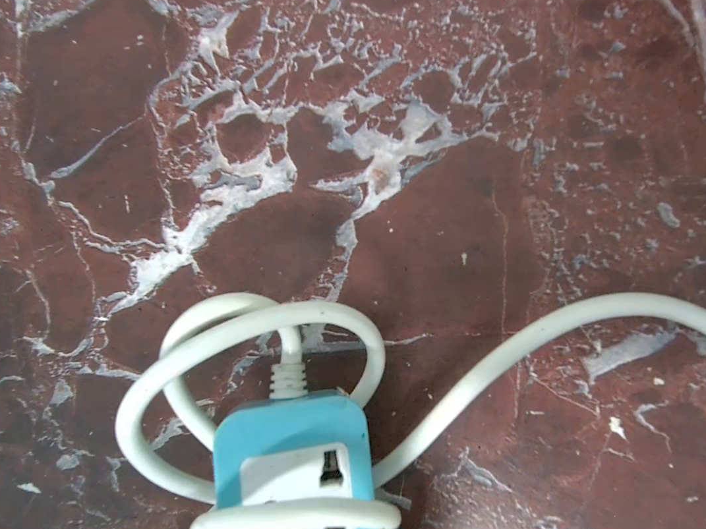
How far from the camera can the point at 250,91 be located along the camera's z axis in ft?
0.70

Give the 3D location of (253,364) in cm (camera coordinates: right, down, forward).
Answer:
(-4.4, 4.3, 20.1)

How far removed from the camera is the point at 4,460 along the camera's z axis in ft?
0.78

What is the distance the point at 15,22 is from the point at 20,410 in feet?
0.61

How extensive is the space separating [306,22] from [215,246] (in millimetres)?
101

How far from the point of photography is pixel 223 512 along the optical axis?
0.13m

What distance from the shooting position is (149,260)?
0.22 metres

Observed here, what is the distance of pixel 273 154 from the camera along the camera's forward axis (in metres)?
0.21

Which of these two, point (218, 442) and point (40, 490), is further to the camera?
point (40, 490)

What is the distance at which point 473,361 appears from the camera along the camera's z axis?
0.17m

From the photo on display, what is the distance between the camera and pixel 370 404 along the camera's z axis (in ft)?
0.60

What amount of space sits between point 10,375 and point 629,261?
0.30 m

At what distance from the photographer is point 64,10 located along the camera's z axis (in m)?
0.25

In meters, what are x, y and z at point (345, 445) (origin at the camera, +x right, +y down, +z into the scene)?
(-0.002, 0.054, 0.138)

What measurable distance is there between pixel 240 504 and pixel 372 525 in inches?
1.61

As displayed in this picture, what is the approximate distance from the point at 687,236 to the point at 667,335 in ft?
0.11

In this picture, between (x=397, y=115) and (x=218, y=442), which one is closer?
(x=218, y=442)

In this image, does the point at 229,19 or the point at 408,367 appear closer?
the point at 408,367

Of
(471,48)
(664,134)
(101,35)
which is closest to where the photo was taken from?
(664,134)

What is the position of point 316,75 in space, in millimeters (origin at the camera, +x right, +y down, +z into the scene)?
(-15, -76, 203)

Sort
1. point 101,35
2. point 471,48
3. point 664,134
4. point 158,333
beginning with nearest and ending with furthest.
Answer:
1. point 664,134
2. point 471,48
3. point 158,333
4. point 101,35

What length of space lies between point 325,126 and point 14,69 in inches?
6.85

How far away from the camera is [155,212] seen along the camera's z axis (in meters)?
0.22
